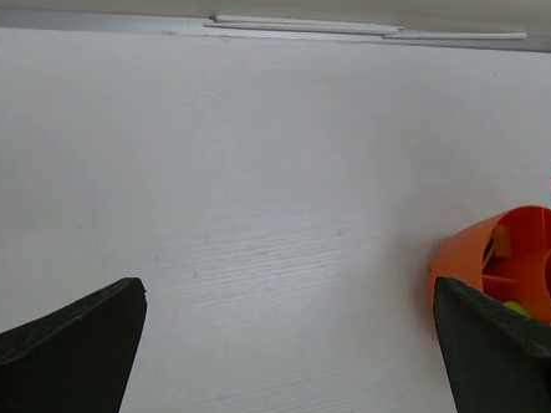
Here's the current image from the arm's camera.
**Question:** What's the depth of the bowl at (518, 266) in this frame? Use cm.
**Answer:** roughly 40.7 centimetres

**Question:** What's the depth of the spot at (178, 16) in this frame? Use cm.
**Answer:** roughly 50.6 centimetres

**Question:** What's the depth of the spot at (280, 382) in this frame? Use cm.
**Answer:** roughly 40.7 centimetres

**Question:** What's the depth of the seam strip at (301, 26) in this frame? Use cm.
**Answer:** roughly 53.2 centimetres

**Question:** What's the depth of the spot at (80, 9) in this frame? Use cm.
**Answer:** roughly 47.9 centimetres

